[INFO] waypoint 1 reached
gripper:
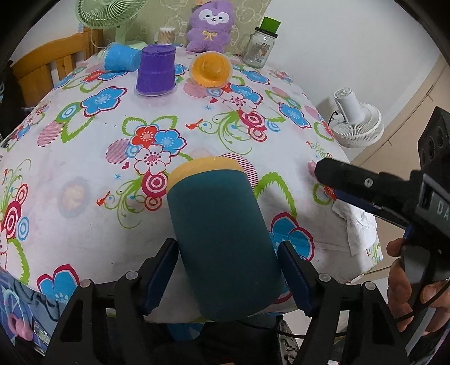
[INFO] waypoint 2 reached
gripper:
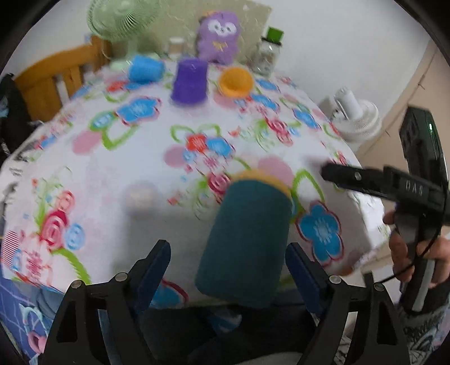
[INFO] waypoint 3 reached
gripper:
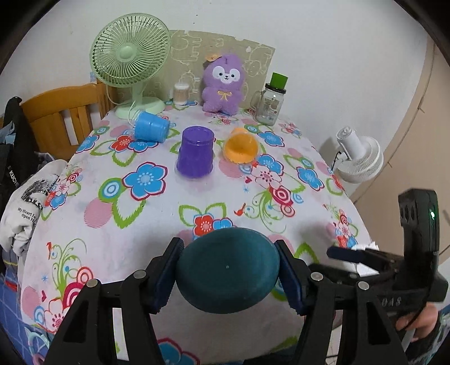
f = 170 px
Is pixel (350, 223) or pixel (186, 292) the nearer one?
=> pixel (186, 292)
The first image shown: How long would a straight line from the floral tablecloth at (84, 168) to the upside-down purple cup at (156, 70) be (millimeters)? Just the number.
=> 170
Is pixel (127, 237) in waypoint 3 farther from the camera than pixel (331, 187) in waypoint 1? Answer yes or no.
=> Yes.
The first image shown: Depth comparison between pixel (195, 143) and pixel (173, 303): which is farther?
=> pixel (195, 143)
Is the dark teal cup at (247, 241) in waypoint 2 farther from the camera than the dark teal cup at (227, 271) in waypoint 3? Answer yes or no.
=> Yes.
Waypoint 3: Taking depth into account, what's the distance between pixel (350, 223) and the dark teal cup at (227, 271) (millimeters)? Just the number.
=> 371
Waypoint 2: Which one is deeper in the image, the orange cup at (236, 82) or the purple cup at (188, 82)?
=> orange cup
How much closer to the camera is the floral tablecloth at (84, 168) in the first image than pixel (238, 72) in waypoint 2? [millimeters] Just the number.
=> 145
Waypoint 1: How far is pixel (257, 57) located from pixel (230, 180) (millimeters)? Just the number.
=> 509
